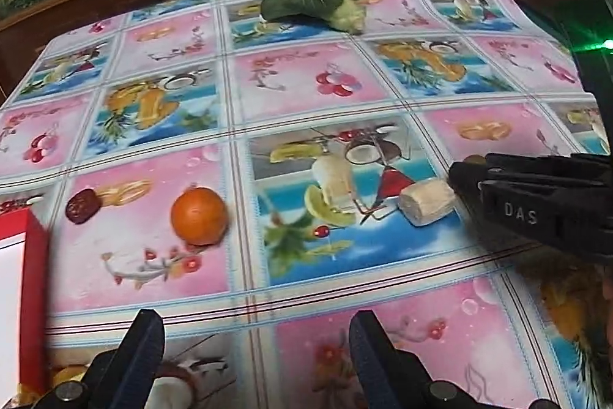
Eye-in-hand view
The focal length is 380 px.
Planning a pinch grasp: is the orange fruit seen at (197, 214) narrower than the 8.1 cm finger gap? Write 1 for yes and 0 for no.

1

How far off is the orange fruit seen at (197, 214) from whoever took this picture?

20.8 cm.

